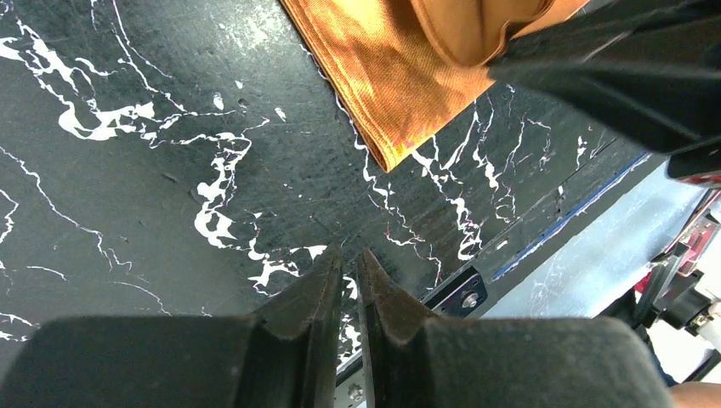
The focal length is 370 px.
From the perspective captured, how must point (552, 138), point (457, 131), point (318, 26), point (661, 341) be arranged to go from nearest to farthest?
point (318, 26) → point (457, 131) → point (552, 138) → point (661, 341)

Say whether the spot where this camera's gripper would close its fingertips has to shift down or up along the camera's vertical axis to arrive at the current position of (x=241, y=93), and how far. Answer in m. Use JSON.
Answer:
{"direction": "up", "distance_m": 0.067}

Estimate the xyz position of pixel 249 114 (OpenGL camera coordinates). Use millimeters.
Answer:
(-47, 42, -164)

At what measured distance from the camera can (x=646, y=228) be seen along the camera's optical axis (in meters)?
0.58

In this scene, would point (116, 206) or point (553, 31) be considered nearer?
point (553, 31)

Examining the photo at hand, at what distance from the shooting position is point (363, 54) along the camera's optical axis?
171mm

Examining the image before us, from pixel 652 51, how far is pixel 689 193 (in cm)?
66.4

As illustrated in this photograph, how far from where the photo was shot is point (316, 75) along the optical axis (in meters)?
0.17

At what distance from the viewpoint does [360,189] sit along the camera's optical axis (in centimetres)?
22.4

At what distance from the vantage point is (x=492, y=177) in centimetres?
28.6

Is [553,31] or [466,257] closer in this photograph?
[553,31]

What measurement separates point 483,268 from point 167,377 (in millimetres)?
371

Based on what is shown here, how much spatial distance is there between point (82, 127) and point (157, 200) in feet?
0.14

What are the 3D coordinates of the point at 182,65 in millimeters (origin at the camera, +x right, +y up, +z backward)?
(-66, 55, -140)

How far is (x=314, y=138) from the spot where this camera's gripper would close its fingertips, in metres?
0.07

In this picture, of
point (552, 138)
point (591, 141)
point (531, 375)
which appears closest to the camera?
point (531, 375)

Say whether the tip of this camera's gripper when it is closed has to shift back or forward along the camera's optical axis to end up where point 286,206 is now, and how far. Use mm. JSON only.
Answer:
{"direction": "forward", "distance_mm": 54}

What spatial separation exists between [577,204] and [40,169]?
1.459 ft

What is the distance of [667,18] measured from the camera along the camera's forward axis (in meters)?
0.11

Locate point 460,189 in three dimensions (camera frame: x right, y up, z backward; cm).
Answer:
(7.9, 1.3, -27.4)

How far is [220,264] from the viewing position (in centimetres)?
20.4

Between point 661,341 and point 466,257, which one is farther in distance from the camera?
point 661,341

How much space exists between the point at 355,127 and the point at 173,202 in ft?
0.32

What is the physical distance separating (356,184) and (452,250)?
0.459 feet

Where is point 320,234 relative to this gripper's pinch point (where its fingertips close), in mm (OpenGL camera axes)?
(-19, 1, -79)

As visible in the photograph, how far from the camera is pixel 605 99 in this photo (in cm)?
14.9

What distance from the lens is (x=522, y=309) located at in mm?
506
